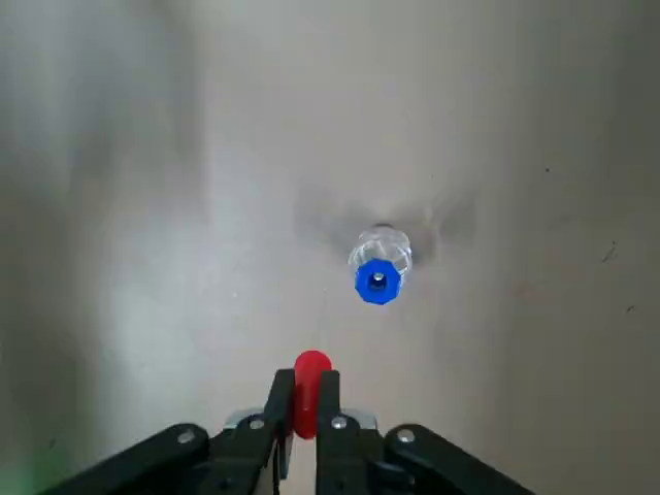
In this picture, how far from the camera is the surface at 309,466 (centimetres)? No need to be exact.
About 48 cm
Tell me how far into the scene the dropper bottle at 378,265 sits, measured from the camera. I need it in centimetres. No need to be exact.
About 30 cm
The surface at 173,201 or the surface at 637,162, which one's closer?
The surface at 637,162
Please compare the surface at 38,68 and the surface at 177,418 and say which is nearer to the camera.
The surface at 38,68
